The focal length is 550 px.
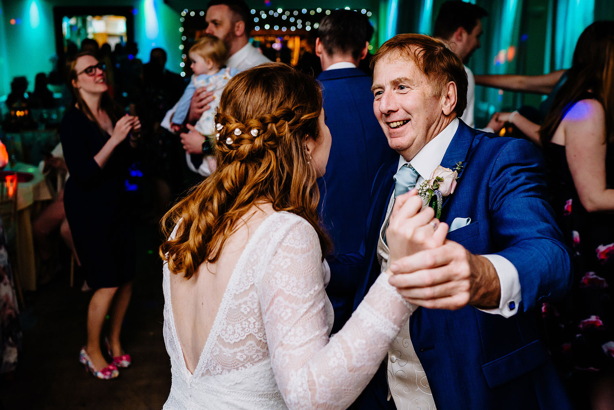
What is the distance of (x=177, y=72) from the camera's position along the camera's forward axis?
11636 mm

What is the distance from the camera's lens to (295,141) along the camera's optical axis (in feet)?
3.82

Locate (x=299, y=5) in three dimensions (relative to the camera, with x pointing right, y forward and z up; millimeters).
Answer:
(-151, 11635, 4151)

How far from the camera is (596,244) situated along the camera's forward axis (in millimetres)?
2326

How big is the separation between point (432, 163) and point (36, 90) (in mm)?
8024

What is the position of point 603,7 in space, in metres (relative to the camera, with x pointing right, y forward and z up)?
(2.57, 4.94, 1.71)

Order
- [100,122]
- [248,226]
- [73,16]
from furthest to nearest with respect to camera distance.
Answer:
[73,16] > [100,122] > [248,226]

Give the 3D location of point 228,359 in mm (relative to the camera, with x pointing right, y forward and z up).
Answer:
(-154, 1081, -303)

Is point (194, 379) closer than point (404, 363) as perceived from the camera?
Yes

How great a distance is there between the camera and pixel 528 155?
1.26 meters

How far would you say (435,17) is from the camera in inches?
373

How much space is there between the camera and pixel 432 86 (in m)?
1.43

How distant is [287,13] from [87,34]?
13.4 feet

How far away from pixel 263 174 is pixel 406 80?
527 mm

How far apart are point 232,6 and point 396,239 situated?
276 cm

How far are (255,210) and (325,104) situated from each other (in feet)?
4.33

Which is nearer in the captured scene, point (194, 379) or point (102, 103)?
point (194, 379)

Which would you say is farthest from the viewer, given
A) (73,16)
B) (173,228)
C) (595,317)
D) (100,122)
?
(73,16)

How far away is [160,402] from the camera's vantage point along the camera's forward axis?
279cm

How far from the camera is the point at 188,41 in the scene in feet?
37.4

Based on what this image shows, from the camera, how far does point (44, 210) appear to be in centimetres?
447

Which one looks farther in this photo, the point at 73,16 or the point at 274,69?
the point at 73,16

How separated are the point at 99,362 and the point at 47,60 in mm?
9852
